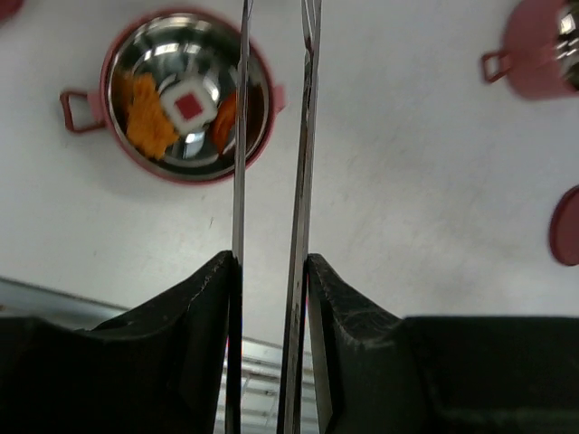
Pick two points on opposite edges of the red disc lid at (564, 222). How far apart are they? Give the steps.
True span: about 12.0 cm
Edges: (564, 195), (564, 264)
Span in the image = 264 - 195 = 69 px
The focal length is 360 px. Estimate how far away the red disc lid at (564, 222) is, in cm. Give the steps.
Depth = focal length * true span / span in the image = 360 * 12.0 / 69 = 62.6 cm
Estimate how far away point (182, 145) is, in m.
0.34
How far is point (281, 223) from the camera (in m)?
0.41
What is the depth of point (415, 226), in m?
0.49
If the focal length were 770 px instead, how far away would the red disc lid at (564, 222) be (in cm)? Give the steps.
Depth = focal length * true span / span in the image = 770 * 12.0 / 69 = 133.9 cm
